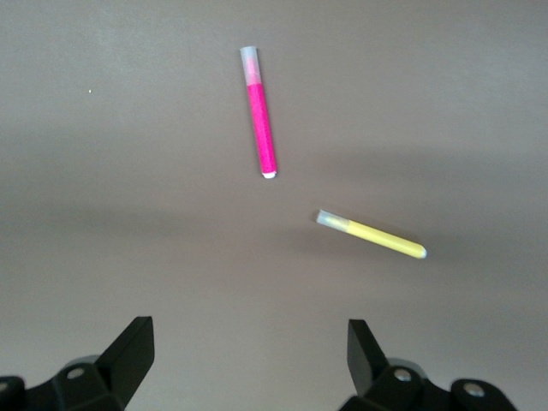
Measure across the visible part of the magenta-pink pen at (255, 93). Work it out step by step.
Physical size ≈ 13.3 cm
Edges: (247, 46), (270, 178)
Size in pixels = √((270 - 247)² + (178 - 46)²) = 134 px
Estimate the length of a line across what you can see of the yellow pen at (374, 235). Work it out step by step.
Physical size ≈ 13.6 cm
Edges: (317, 215), (426, 254)
Size in pixels = √((426 - 317)² + (254 - 215)²) = 116 px
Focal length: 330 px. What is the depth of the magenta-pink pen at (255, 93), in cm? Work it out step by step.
Distance from the camera = focal length × physical size / size in pixels = 330 × 13.3 / 134 = 32.8 cm
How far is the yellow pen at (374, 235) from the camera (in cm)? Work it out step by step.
Distance from the camera = focal length × physical size / size in pixels = 330 × 13.6 / 116 = 38.7 cm
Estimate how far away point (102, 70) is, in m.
0.344
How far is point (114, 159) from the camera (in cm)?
37.3
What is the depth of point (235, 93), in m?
0.346
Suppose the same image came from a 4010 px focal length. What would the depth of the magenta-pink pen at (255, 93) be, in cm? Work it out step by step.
Distance from the camera = focal length × physical size / size in pixels = 4010 × 13.3 / 134 = 398.0 cm
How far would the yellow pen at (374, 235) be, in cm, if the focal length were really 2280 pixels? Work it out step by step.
Distance from the camera = focal length × physical size / size in pixels = 2280 × 13.6 / 116 = 267.3 cm
